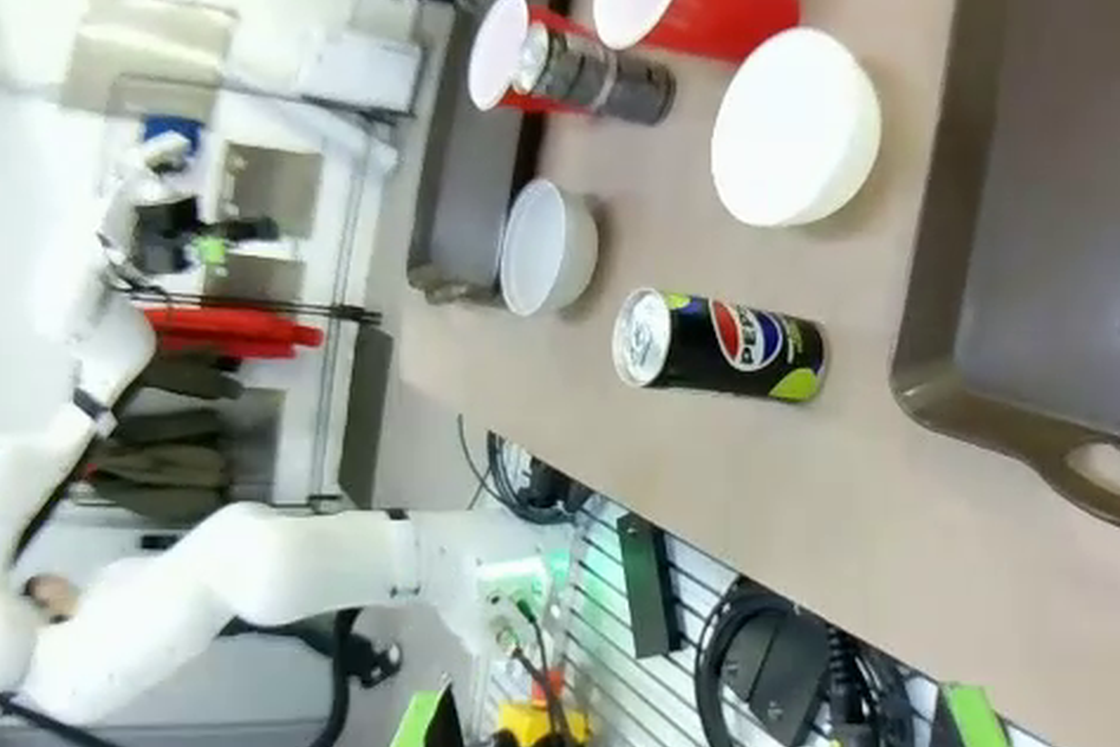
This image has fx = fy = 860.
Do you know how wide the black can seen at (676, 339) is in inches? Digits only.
1.8

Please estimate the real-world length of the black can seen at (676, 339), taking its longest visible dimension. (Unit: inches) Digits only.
4.7

